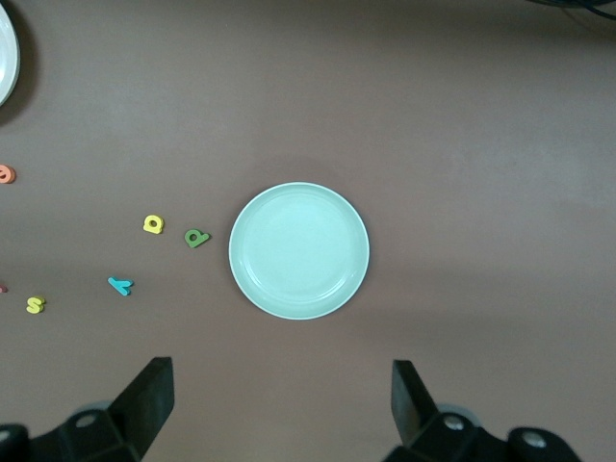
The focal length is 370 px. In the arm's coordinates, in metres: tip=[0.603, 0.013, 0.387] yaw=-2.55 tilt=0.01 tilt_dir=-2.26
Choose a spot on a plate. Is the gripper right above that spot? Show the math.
Plate: pixel (298, 243)
Going straight down, the gripper lands at: (298, 243)
Error right in the image ≈ 0.001 m
Error up in the image ≈ 0.002 m
Image right, in the arm's axes = (cos(yaw), sin(yaw)) = (cos(-2.55), sin(-2.55)) = (-0.830, -0.558)
Image up, in the arm's axes = (-sin(yaw), cos(yaw)) = (0.558, -0.830)
Move = error right × image right + error up × image up = 0.001 × (-0.830, -0.558) + 0.002 × (0.558, -0.830) = (0.000, -0.002) m
Goal = tip + move = (0.603, 0.013) + (0.000, -0.002) = (0.603, 0.011) m
Distance to move = √(0.000² + (-0.002)²) = 0.002 m
Lined up (within 0.02 m)? 0.002 < 0.02, so yes
